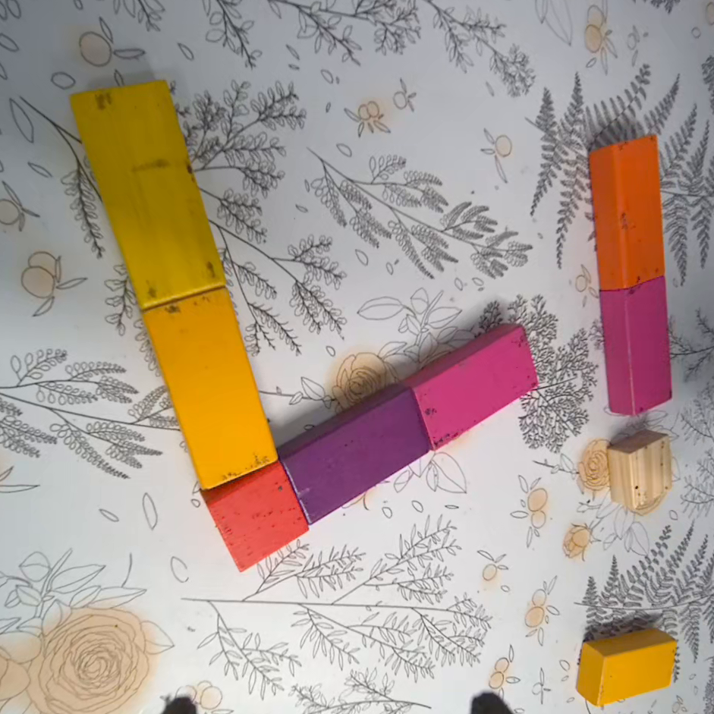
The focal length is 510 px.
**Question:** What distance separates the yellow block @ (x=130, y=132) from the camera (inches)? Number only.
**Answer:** 6.1

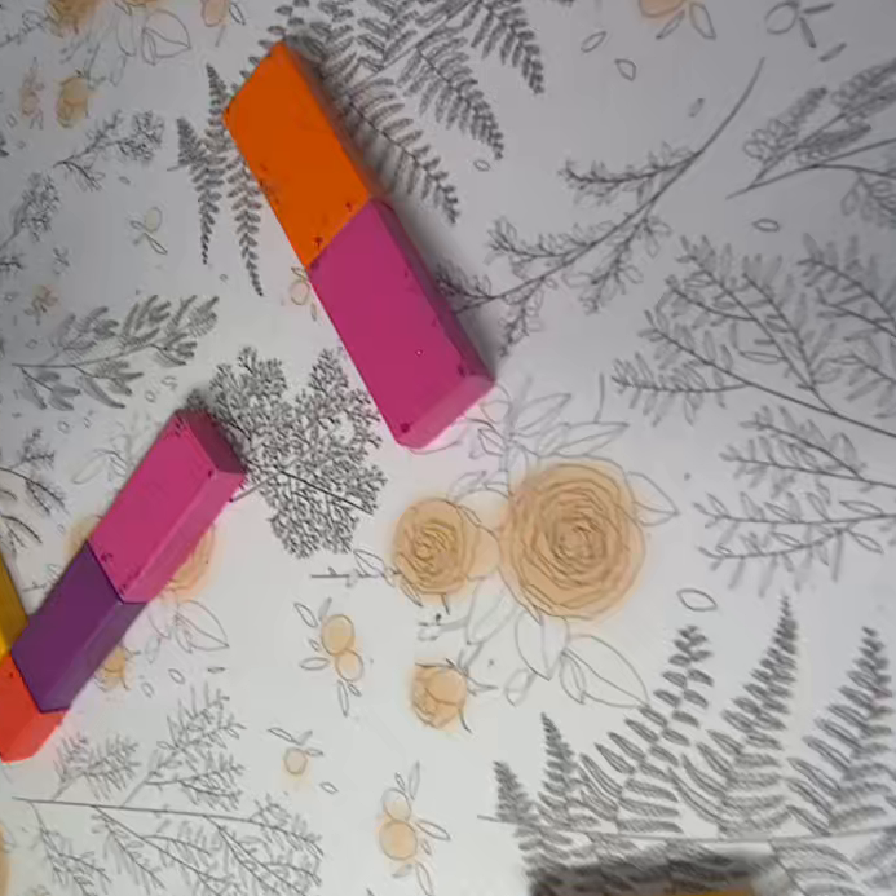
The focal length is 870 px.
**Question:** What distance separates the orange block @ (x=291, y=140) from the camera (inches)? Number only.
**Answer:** 10.3

